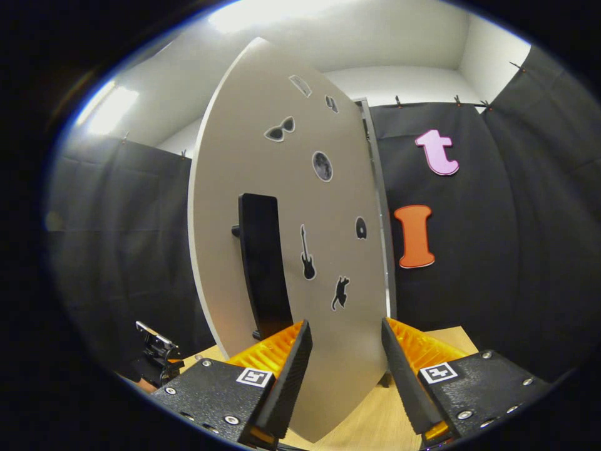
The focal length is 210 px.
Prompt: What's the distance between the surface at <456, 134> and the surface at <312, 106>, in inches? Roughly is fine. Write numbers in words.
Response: thirty-three inches

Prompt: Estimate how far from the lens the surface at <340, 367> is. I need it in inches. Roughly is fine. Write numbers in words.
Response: eight inches

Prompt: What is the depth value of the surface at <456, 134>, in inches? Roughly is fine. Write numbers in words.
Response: twenty-five inches

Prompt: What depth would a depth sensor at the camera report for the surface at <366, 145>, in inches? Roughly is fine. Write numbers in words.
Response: fifteen inches

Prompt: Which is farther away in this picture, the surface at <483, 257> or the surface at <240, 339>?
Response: the surface at <483, 257>

